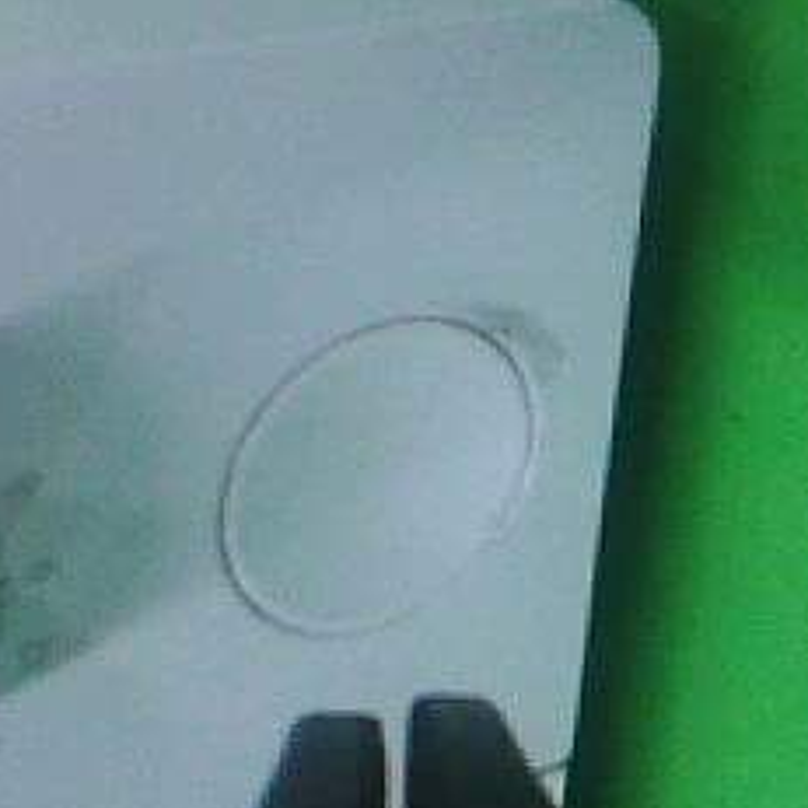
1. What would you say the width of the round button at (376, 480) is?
3.4cm
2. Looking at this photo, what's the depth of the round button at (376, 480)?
16.6cm
